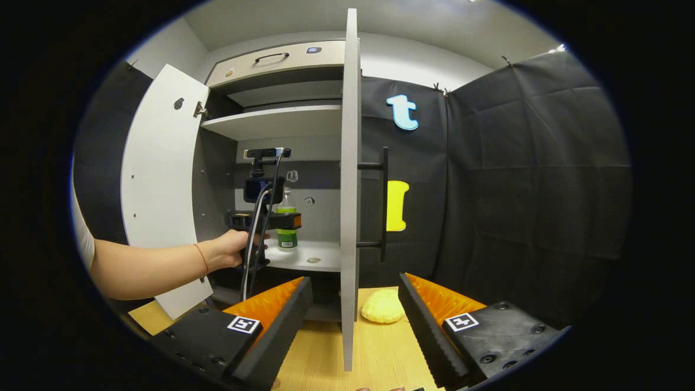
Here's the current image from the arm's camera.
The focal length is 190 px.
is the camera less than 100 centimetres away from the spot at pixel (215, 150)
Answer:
Yes.
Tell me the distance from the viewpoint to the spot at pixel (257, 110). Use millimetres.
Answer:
Roughly 684 millimetres.
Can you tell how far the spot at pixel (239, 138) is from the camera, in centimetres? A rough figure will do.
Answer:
Roughly 64 centimetres.
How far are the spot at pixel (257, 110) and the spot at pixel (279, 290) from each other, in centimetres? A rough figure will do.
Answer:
Roughly 83 centimetres.
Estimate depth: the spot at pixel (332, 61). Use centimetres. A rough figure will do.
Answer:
Roughly 40 centimetres.
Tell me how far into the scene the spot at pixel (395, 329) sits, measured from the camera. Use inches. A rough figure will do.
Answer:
Roughly 19 inches.
